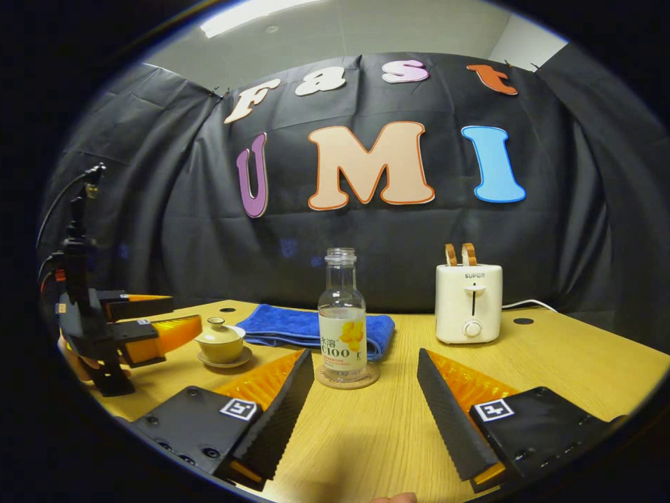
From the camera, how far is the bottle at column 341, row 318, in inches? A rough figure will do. The bottle at column 341, row 318 sits about 10 in away.
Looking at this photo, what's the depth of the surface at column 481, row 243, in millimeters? 510 mm or so.
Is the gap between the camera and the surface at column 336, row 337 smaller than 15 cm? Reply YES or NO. NO.
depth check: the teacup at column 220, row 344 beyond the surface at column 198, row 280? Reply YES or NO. NO.
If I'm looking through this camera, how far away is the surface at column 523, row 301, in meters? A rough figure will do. The depth is 0.46 m.
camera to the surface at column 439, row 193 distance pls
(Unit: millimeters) 553 mm from the camera.
